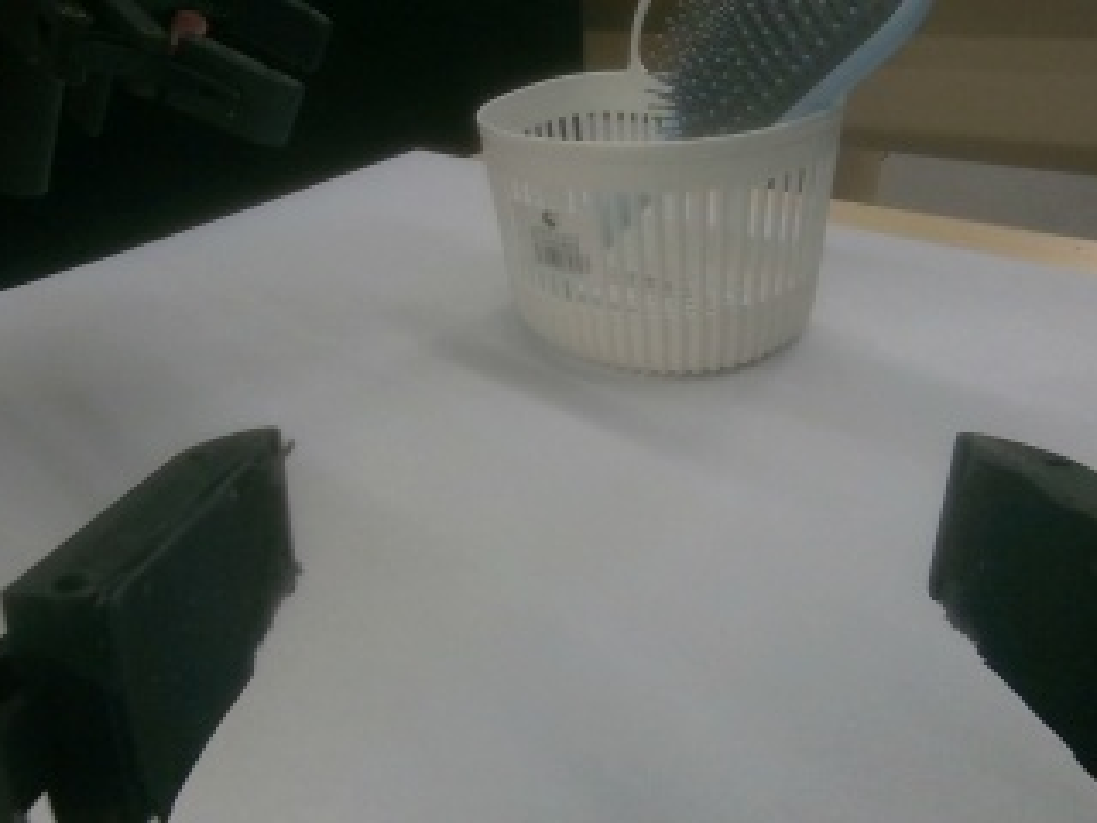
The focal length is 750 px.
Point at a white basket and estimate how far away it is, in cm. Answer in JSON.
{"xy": [659, 231], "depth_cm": 28.8}
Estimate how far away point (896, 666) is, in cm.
19.9
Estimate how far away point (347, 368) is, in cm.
35.8
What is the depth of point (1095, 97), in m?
1.213
